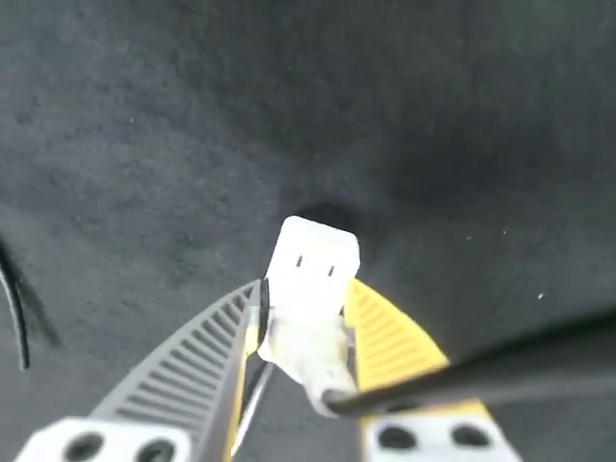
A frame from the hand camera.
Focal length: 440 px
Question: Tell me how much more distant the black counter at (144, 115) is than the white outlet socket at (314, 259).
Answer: 0.024m

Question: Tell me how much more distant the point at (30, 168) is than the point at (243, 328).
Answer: 0.065m

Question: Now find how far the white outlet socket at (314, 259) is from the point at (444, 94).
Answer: 0.074m

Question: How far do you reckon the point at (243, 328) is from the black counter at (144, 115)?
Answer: 0.096m

